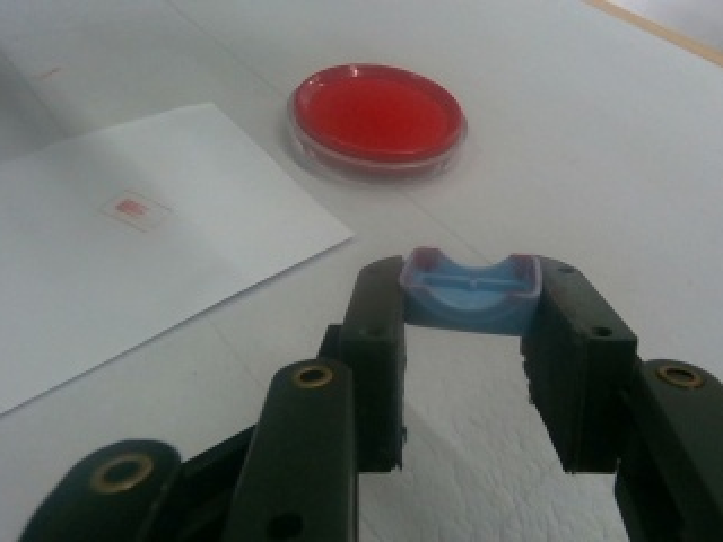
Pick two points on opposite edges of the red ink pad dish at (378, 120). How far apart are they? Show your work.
Physical span ≈ 7.4 cm
Opposite edges: (292, 120), (464, 120)
Span in pixels = 464 - 292 = 172 px
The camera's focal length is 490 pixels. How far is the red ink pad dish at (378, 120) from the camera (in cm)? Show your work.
Depth = focal length × physical span / span in pixels = 490 × 7.4 / 172 = 21.1 cm
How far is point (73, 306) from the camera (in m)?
0.14
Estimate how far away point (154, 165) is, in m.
0.19
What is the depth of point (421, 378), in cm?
14.5
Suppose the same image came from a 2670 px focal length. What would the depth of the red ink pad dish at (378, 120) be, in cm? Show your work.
Depth = focal length × physical span / span in pixels = 2670 × 7.4 / 172 = 114.9 cm
